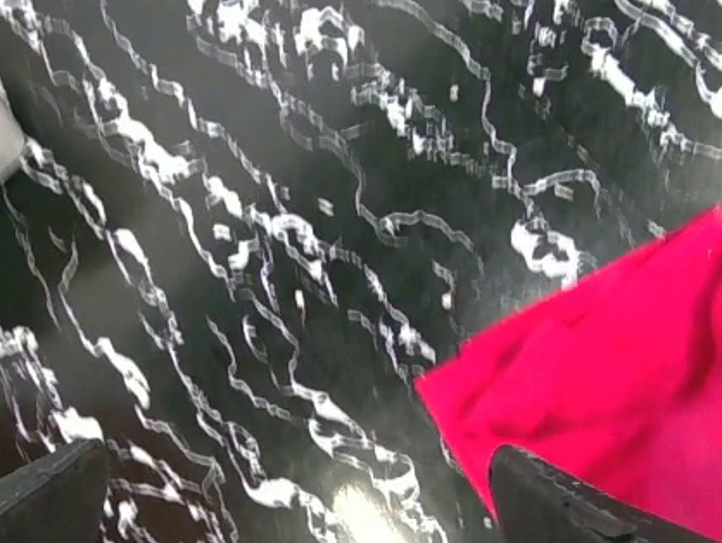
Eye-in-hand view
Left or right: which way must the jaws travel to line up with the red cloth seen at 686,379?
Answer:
right
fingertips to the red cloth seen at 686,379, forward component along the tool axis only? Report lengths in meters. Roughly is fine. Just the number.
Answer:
0.16
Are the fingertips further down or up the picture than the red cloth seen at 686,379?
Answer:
down
